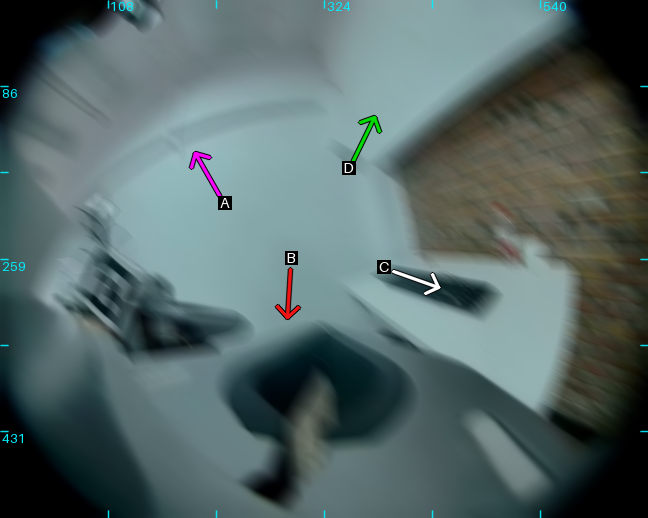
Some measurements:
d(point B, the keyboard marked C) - 957 millimetres
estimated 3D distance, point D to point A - 1323 millimetres
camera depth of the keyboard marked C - 405 millimetres
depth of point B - 1046 millimetres
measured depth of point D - 684 millimetres
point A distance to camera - 879 millimetres
